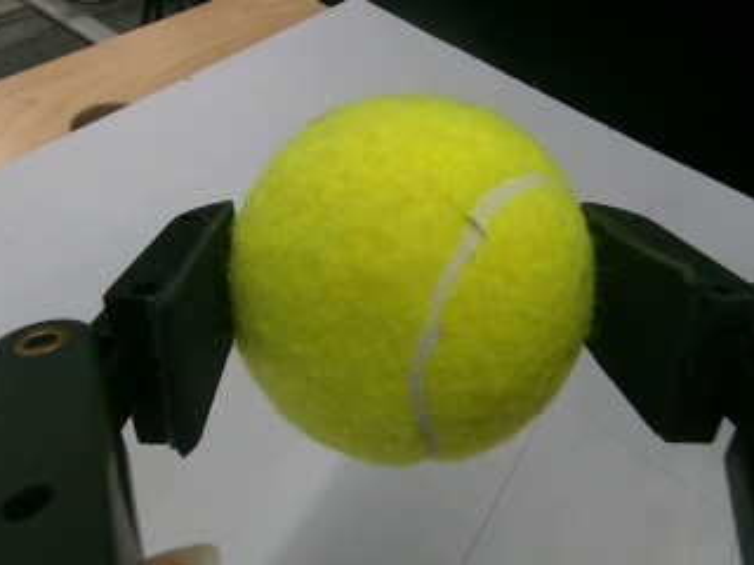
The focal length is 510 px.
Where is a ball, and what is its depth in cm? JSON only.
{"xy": [413, 276], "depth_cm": 6.3}
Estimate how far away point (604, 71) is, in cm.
60.7
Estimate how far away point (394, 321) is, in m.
0.06
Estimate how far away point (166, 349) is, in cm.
7.1
